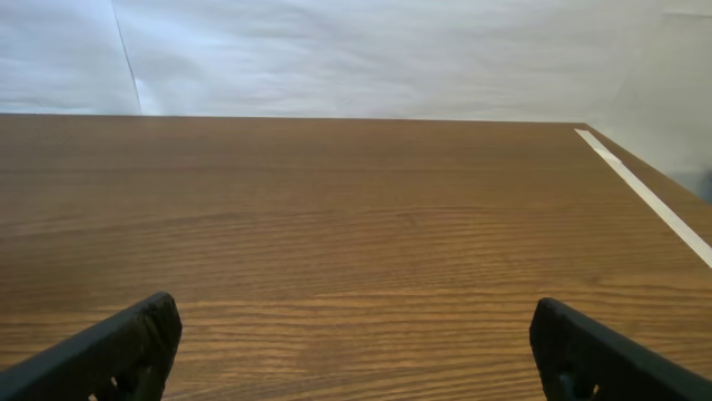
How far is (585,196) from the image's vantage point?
472mm

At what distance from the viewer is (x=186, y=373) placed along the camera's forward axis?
24.8 cm

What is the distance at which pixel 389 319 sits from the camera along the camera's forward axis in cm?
29.8

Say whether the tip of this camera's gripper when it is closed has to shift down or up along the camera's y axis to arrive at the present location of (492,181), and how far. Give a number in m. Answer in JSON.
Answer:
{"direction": "up", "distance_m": 0.061}

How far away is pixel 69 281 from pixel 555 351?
0.366m

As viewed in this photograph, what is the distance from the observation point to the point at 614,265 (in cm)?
36.8

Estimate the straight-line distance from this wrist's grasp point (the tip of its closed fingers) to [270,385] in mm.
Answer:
186

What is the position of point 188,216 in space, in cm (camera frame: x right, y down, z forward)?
(-17.9, 1.3, 38.6)

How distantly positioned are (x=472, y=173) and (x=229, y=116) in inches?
15.45

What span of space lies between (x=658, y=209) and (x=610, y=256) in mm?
149

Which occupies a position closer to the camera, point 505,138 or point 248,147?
point 248,147

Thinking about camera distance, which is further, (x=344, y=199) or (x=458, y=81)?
(x=458, y=81)

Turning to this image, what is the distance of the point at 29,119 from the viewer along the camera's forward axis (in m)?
0.536

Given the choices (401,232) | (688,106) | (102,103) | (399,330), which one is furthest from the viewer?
(688,106)

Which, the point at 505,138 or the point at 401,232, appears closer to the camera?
the point at 401,232

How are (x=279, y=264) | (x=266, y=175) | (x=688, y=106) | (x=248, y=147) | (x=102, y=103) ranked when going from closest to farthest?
(x=279, y=264), (x=266, y=175), (x=248, y=147), (x=102, y=103), (x=688, y=106)

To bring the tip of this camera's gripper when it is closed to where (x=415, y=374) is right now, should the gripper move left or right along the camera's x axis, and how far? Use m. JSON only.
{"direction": "right", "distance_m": 0.042}

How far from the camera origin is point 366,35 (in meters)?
0.545

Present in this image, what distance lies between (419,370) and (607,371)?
21.3 centimetres

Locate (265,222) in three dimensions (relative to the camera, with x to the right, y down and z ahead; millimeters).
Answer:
(-97, 19, 387)

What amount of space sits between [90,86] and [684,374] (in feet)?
2.286

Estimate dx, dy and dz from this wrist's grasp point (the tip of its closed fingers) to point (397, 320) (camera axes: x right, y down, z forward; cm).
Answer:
(3.3, 6.6, 20.0)

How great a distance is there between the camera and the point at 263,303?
0.301 m

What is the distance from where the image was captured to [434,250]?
36.9 cm

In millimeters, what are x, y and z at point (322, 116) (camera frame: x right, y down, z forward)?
(-58, -149, 613)

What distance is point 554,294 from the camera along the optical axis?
33.2 cm

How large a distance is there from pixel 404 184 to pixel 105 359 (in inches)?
16.24
